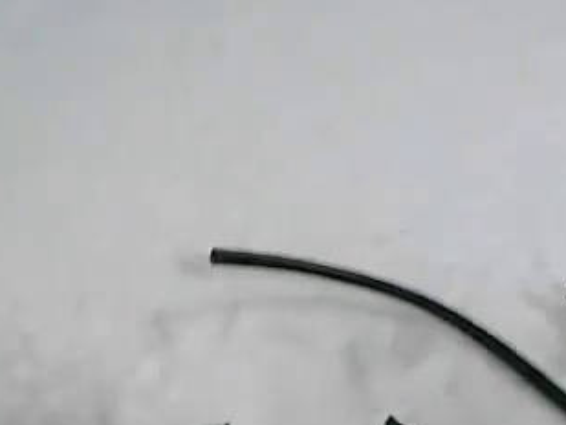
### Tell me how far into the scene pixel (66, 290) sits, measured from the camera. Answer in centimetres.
Approximately 20.9 cm

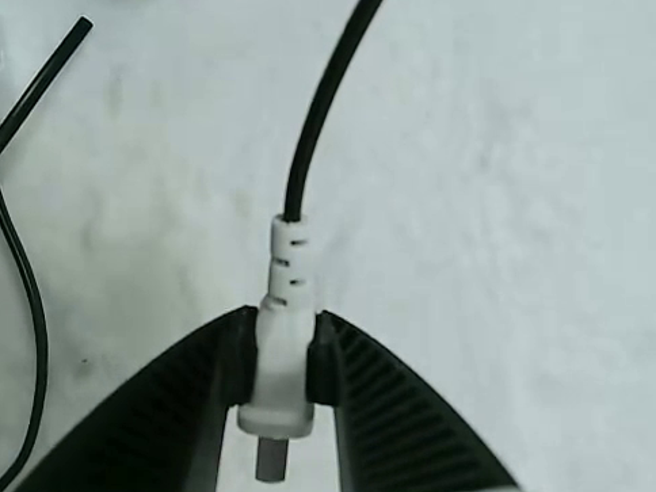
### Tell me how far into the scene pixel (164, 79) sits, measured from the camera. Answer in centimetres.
Approximately 23.0 cm

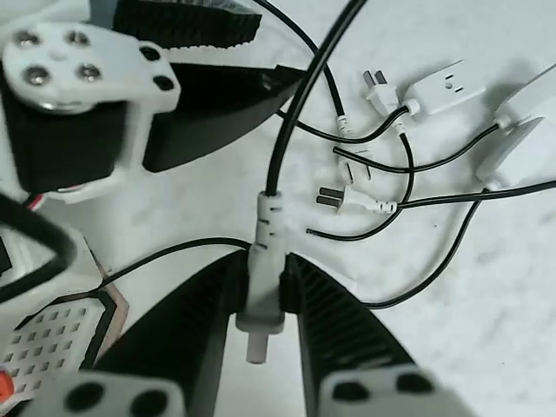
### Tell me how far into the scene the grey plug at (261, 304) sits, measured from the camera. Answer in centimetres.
Approximately 13.0 cm

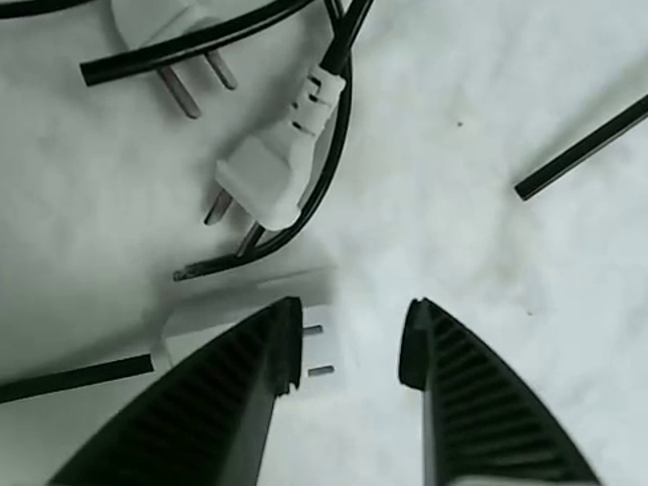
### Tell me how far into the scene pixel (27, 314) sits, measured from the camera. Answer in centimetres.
Approximately 17.8 cm

